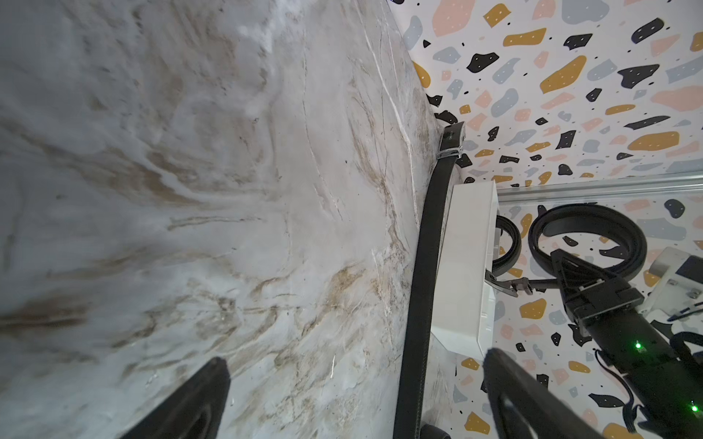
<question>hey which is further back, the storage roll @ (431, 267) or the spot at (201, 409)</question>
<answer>the storage roll @ (431, 267)</answer>
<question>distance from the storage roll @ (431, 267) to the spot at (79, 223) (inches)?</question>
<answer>14.1 in</answer>
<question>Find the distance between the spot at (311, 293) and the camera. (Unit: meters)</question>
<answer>0.203 m</answer>
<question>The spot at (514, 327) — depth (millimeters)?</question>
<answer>601 mm</answer>
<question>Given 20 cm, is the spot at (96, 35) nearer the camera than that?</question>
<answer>yes</answer>
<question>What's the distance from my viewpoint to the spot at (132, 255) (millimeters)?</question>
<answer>112 mm</answer>
